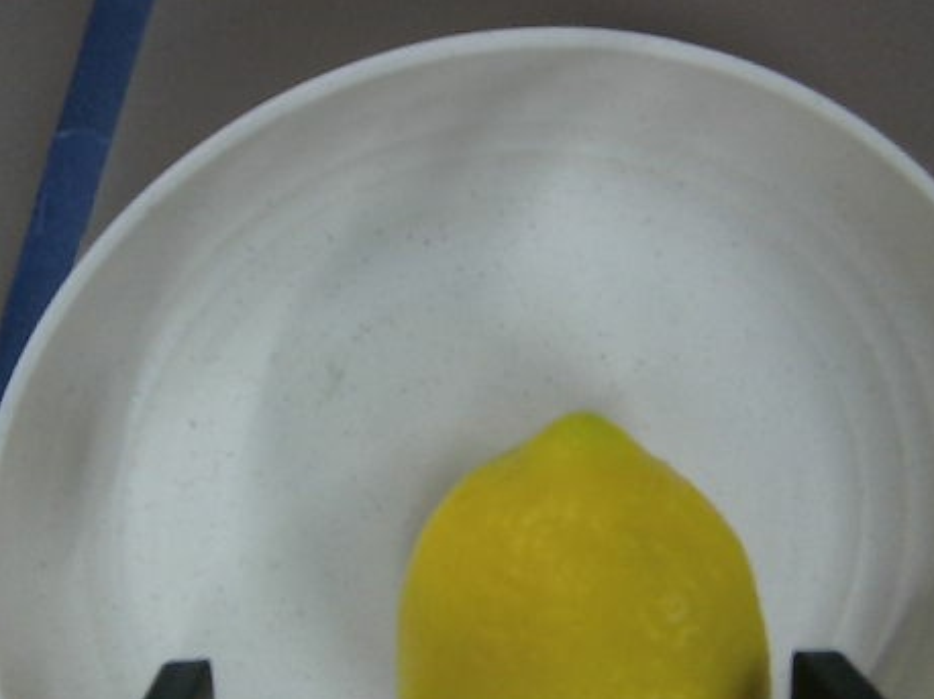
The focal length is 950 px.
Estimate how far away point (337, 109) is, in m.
0.16
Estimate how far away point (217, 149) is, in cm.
15.0
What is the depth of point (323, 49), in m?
0.17
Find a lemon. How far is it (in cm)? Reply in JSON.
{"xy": [582, 636], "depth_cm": 13.8}
